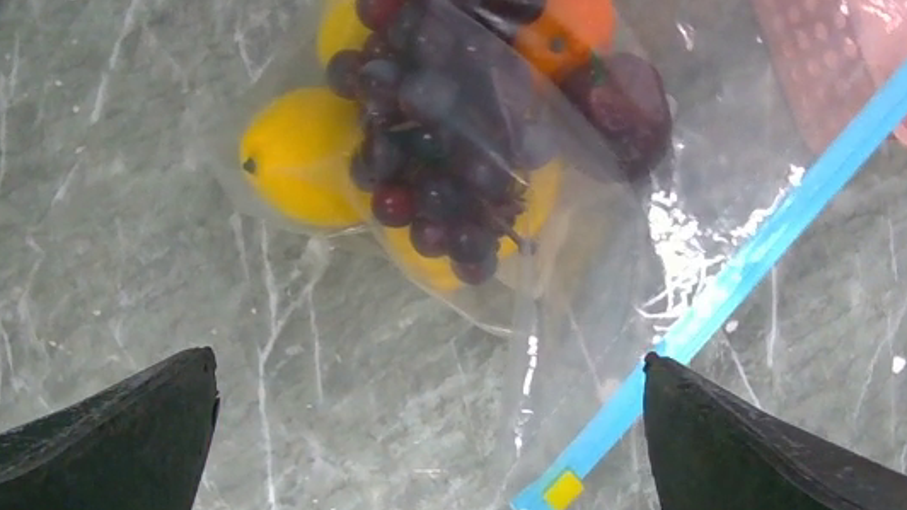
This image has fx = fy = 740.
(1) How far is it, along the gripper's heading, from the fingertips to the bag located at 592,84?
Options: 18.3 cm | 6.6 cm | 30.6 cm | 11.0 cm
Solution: 18.3 cm
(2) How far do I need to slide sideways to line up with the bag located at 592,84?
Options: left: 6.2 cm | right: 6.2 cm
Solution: right: 6.2 cm
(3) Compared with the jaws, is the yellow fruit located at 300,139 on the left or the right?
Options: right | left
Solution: left
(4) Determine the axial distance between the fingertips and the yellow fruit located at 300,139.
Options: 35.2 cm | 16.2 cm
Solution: 16.2 cm
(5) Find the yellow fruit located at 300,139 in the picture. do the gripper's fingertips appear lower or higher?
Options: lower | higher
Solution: lower
